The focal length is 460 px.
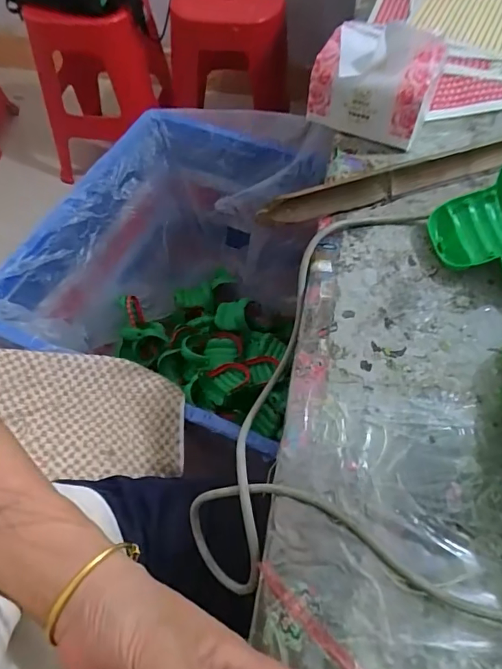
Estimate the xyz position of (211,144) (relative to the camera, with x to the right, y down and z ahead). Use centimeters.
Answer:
(-7.7, -37.2, 89.4)

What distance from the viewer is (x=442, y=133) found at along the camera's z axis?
1.687ft

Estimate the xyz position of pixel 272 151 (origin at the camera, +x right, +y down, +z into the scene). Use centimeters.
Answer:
(4.1, -35.0, 87.3)

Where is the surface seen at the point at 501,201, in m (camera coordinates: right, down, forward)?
(0.235, -0.125, 0.430)

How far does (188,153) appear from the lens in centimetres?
91.7

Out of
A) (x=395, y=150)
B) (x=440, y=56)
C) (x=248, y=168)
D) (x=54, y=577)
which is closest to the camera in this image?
(x=54, y=577)

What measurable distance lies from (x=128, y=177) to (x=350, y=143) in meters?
0.496

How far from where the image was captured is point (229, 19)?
97.5 cm

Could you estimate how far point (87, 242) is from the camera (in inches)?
33.89

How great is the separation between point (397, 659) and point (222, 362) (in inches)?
28.95

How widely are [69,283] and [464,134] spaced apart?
2.272ft

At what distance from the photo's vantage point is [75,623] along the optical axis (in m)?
0.228

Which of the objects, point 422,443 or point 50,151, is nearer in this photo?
point 422,443

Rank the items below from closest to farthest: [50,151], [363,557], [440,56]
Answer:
1. [363,557]
2. [440,56]
3. [50,151]

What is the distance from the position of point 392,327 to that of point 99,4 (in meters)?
1.006

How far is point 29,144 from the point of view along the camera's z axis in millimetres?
1386

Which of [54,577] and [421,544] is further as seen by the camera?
[421,544]

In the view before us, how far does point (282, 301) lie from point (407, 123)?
548 millimetres

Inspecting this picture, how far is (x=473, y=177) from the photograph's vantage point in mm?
484

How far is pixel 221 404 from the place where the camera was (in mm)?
890

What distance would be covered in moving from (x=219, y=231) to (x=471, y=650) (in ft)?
2.942

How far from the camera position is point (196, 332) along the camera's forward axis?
1045 millimetres

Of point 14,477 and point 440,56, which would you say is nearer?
point 14,477
